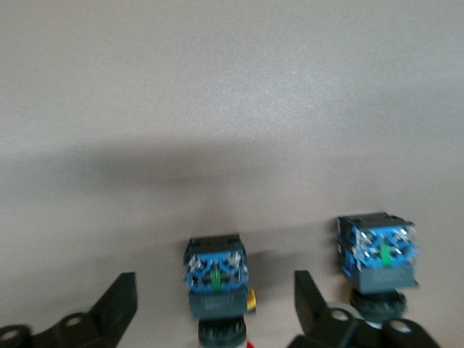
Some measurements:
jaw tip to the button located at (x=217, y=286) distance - 0.3 in
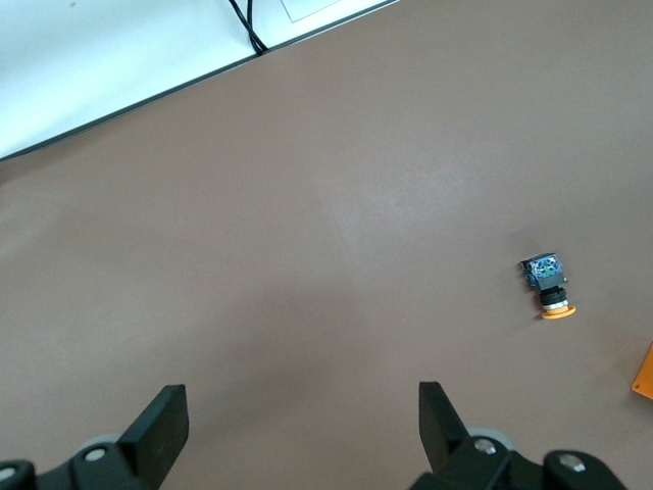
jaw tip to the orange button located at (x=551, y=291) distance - 16.8 in
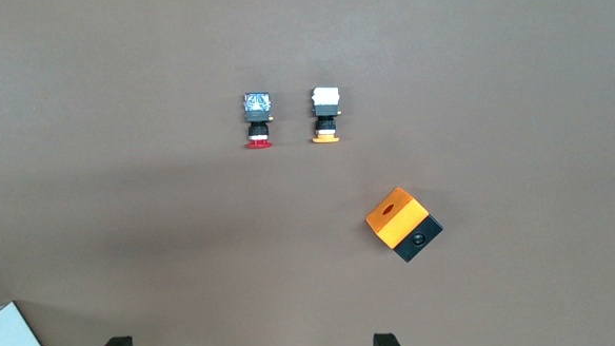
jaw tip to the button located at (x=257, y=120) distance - 17.4 in
